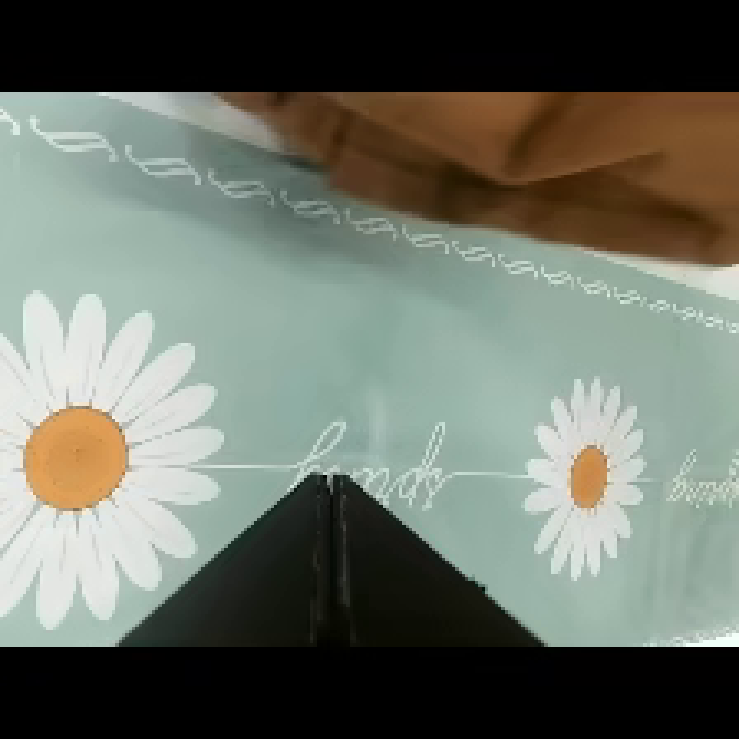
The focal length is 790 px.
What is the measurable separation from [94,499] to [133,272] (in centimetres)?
8.7

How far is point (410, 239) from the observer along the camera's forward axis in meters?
0.385

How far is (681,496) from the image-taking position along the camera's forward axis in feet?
1.819

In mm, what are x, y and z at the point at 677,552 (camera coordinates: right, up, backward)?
(234, -120, -556)

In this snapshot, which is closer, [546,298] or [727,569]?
[546,298]

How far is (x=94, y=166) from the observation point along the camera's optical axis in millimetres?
288

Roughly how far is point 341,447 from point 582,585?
0.213 m

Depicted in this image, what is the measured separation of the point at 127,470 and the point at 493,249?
0.743 feet

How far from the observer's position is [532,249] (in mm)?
441

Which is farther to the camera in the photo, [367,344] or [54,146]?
[367,344]

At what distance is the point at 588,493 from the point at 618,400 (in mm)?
63

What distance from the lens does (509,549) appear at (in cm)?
44.2

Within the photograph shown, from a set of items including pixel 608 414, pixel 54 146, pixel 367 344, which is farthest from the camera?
pixel 608 414

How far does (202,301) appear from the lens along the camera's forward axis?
31.8 cm

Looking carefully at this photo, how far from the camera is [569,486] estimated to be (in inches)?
18.65

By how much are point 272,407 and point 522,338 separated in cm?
16.7

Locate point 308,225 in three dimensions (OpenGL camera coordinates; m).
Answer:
(-0.016, 0.069, -0.348)

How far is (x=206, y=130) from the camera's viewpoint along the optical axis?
315mm

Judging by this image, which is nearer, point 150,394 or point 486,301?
point 150,394

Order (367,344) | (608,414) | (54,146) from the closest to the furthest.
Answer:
(54,146), (367,344), (608,414)

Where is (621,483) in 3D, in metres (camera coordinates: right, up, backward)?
(0.178, -0.065, -0.508)

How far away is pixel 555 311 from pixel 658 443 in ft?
0.468

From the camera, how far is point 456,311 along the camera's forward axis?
1.335 feet
